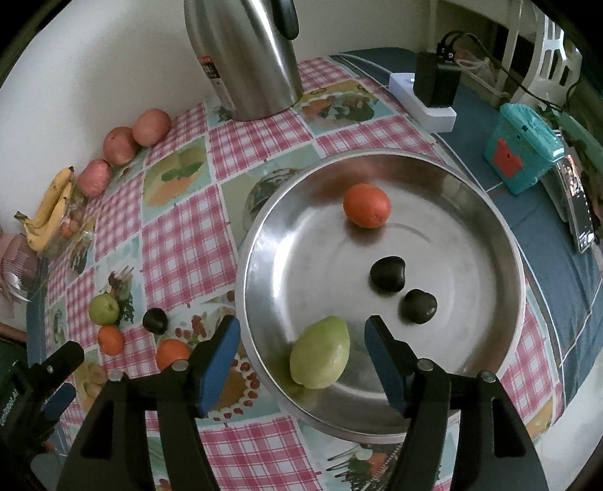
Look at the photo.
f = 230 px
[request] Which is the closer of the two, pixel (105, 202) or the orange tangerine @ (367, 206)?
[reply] the orange tangerine @ (367, 206)
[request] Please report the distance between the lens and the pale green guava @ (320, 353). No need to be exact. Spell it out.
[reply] fourteen centimetres
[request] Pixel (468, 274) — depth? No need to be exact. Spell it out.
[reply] sixteen centimetres
